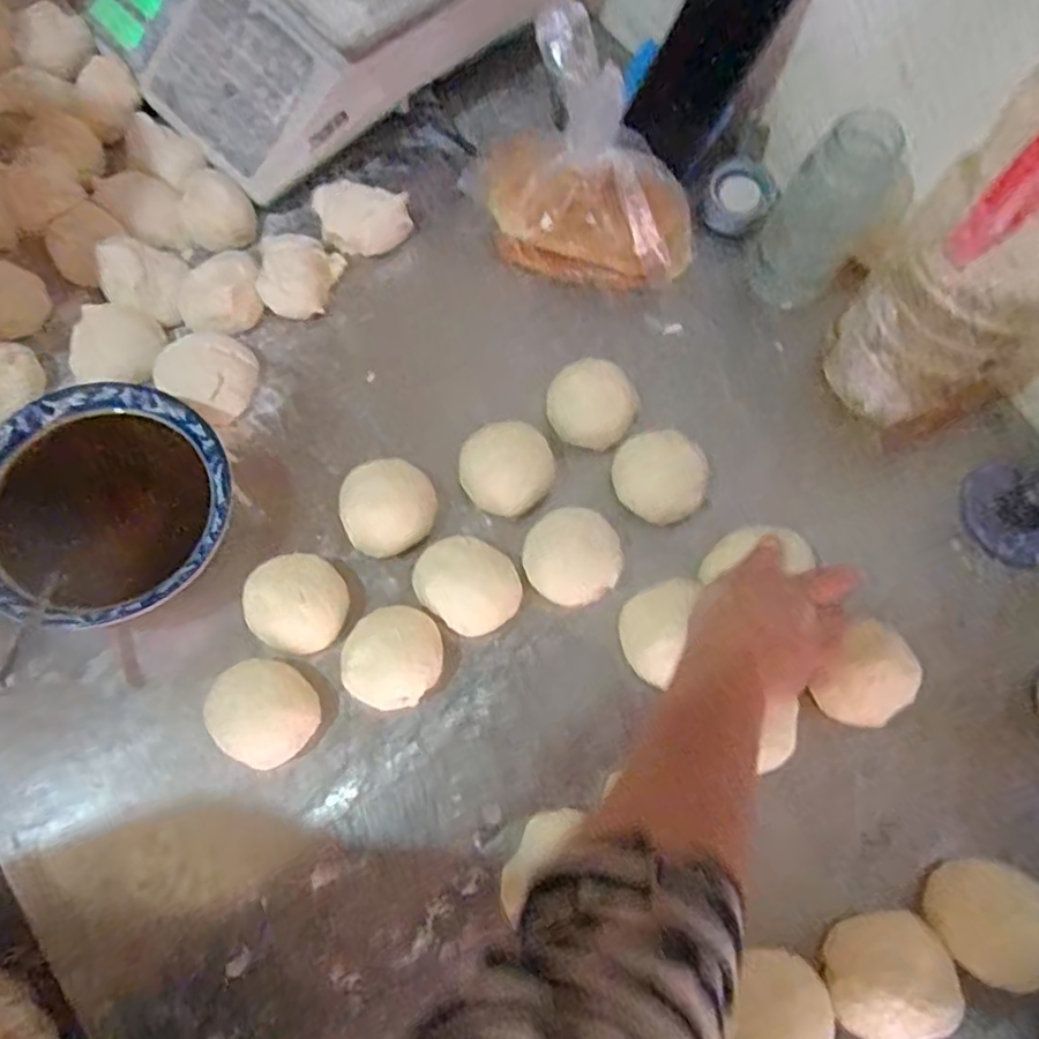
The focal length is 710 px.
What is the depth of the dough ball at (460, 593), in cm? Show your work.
Edge pixels: (427, 546), (510, 620)
Physical span ≈ 7.6 cm
Span in pixels = √((510 − 427)² + (620 − 546)²) = 111 px
Depth = focal length × physical span / span in pixels = 710 × 7.6 / 111 = 48.6 cm
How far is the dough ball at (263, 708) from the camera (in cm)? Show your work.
Edge pixels: (202, 715), (323, 715)
Physical span ≈ 7.9 cm
Span in pixels = 323 − 202 = 121 px
Depth = focal length × physical span / span in pixels = 710 × 7.9 / 121 = 46.4 cm
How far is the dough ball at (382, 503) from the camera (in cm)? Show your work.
Edge pixels: (388, 458), (388, 559)
Physical span ≈ 7.2 cm
Span in pixels = 559 − 458 = 101 px
Depth = focal length × physical span / span in pixels = 710 × 7.2 / 101 = 50.6 cm
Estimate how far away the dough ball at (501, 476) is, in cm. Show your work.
Edge pixels: (507, 420), (507, 519)
Physical span ≈ 7.2 cm
Span in pixels = 519 − 420 = 99 px
Depth = focal length × physical span / span in pixels = 710 × 7.2 / 99 = 51.6 cm
